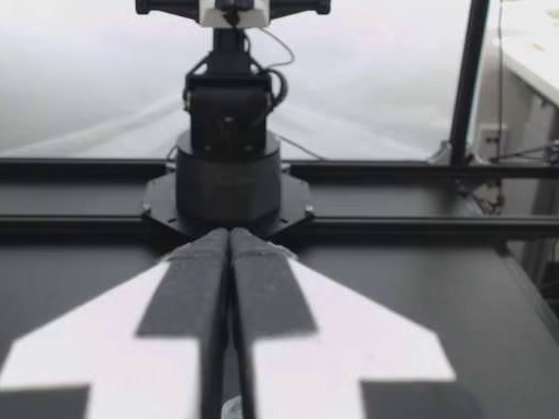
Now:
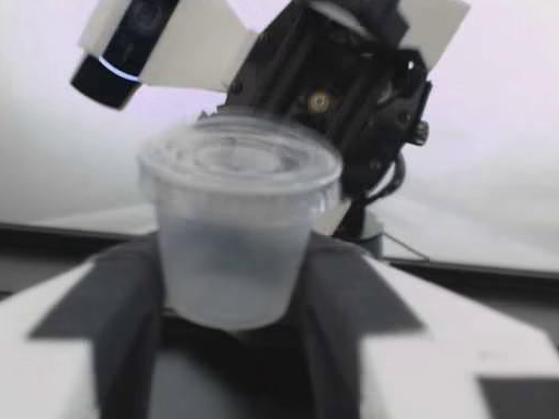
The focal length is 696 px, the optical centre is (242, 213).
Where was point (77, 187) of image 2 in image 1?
[32, 121]
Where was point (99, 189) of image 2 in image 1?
[50, 122]
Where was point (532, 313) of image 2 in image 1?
[391, 195]
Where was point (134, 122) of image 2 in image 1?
[74, 63]
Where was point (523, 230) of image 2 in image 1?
[393, 128]
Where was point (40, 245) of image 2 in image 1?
[11, 173]
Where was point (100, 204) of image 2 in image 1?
[52, 133]
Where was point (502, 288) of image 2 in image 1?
[373, 177]
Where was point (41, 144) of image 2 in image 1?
out of view
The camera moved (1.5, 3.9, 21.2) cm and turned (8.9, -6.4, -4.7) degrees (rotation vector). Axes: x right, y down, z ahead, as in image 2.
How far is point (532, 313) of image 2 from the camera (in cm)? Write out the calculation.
Match in image 1: (391, 195)
Lens distortion: small
With the camera's turn undone = (391, 195) rotated by (-8.9, 6.4, 4.7) degrees = (473, 321)
Shift in x = 473 - 532 = -59 px
Pixels from centre = 473 - 242 = 231 px
Depth = (focal length * move right - pixels from centre * move ahead) / shift = (696 * 1.5 - 231 * 21.2) / (-59) = (1044 - 4897.2) / (-59) = -3853.2 / (-59) = 65.3 cm
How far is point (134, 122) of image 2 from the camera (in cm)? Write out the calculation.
Match in image 1: (74, 63)
Lens distortion: small
With the camera's turn undone = (74, 63) rotated by (-8.9, 6.4, 4.7) degrees = (165, 166)
Shift in y = 166 - 122 = 44 px
Pixels from centre = 166 - 213 = -47 px
Depth = (focal length * move down - pixels from centre * move ahead) / shift = (696 * 3.9 - (-47) * 21.2) / 44 = (2714.4 - (-996.4)) / 44 = 3710.8 / 44 = 84.3 cm
